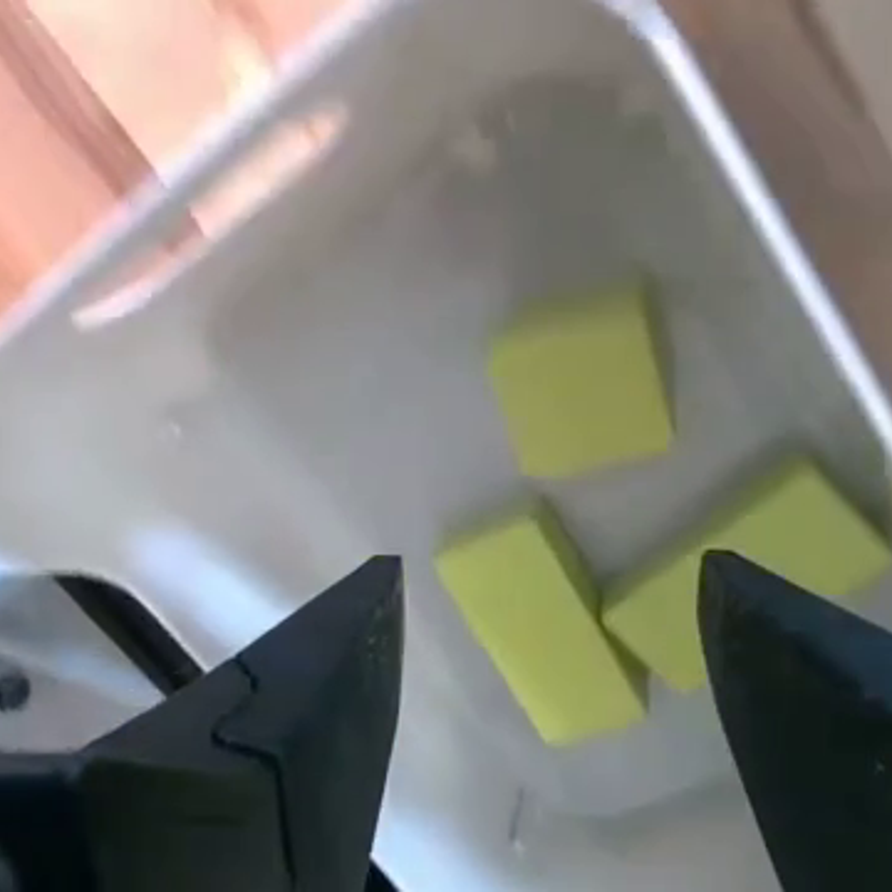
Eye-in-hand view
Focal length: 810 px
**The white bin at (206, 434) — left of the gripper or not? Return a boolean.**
true

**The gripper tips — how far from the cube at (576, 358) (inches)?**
Looks like 2.6 inches.

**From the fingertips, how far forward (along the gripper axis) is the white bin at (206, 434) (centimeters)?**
10.4 centimeters in the pointing direction.

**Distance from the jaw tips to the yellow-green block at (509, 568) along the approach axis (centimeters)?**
About 8.1 centimeters, forward only.

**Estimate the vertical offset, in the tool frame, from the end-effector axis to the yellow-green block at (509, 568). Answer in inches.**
It's 1.6 inches down.

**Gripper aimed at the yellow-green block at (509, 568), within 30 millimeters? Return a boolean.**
false

